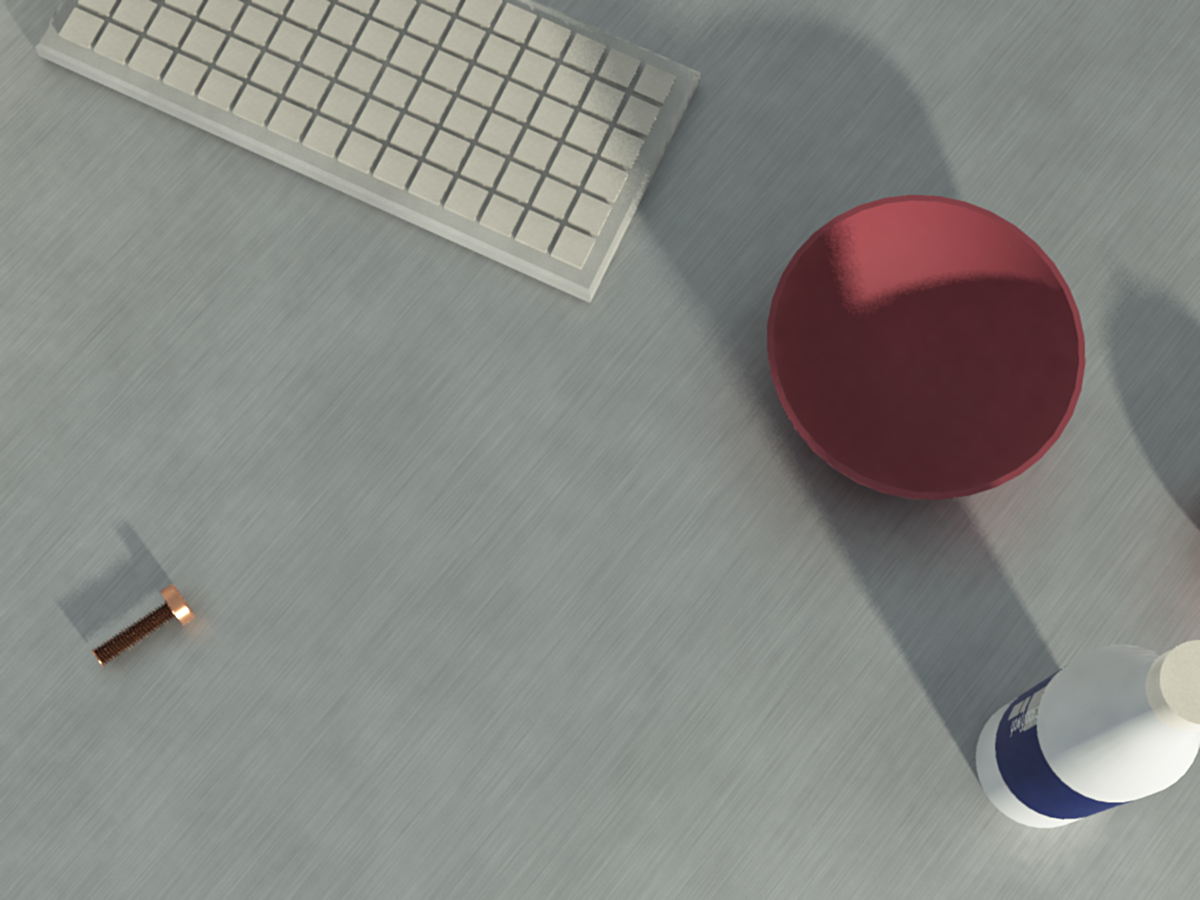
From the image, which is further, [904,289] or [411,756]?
[904,289]

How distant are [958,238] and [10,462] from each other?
46.0 centimetres

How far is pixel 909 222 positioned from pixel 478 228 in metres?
0.206

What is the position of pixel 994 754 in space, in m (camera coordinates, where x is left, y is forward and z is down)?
(-0.174, 0.897, 0.134)

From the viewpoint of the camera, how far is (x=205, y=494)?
954 millimetres

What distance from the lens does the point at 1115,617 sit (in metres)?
0.955

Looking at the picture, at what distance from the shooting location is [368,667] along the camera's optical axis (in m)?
0.935

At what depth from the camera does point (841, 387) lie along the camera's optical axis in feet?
3.199

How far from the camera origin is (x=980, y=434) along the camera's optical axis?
0.966 metres

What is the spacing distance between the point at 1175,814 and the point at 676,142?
39.9 centimetres

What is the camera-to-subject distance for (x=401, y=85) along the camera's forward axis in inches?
39.19

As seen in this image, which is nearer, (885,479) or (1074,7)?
(885,479)

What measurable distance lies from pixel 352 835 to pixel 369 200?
0.997 ft

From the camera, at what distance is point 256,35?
1.000 metres

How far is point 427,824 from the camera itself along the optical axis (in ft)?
3.009

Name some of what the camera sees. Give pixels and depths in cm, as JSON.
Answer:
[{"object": "bolt", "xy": [146, 625], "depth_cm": 92.4}, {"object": "bowl", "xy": [925, 347], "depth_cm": 98.3}]

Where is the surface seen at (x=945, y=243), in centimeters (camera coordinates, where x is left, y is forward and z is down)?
(-16.5, 97.3, -9.9)
